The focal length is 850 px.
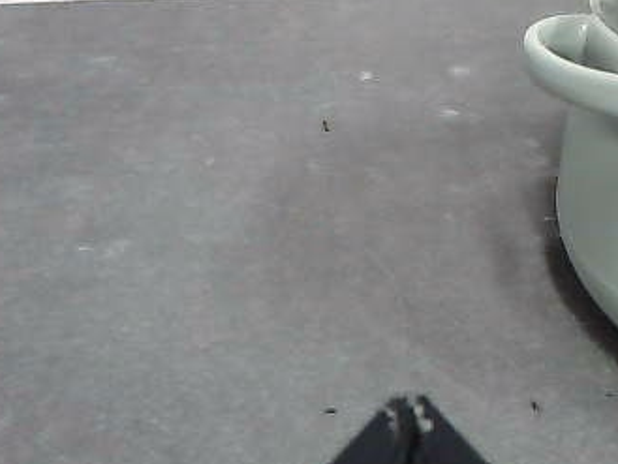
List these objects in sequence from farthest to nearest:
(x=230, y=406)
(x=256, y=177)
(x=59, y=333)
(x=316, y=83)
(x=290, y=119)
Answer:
1. (x=316, y=83)
2. (x=290, y=119)
3. (x=256, y=177)
4. (x=59, y=333)
5. (x=230, y=406)

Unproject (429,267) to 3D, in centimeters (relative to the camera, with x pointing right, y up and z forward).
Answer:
(5.4, -1.6, 38.3)

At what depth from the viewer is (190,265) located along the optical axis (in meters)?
0.40

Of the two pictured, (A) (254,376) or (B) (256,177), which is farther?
(B) (256,177)

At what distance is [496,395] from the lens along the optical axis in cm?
30.7

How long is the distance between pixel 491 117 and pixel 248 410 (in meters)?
0.28

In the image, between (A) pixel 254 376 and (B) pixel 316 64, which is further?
(B) pixel 316 64

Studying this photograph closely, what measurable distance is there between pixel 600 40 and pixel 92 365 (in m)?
0.22

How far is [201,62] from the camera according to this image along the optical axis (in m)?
0.63

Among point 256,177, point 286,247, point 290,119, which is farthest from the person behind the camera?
point 290,119

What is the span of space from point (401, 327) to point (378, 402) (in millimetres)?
45

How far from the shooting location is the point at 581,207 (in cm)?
31.2

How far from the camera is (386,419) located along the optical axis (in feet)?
0.40

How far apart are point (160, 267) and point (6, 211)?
104 mm

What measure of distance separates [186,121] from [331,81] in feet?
0.35

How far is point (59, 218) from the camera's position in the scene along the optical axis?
445mm

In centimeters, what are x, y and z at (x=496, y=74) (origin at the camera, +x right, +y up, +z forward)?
(12.9, 10.9, 57.9)

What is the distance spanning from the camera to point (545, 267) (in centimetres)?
37.5

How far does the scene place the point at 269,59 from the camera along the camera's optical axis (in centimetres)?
63.4

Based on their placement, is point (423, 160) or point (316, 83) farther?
point (316, 83)

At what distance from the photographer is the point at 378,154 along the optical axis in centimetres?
48.4

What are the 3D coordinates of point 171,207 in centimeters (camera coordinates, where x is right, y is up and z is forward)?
(-6.9, 1.2, 44.7)

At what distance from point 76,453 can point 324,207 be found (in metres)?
0.18
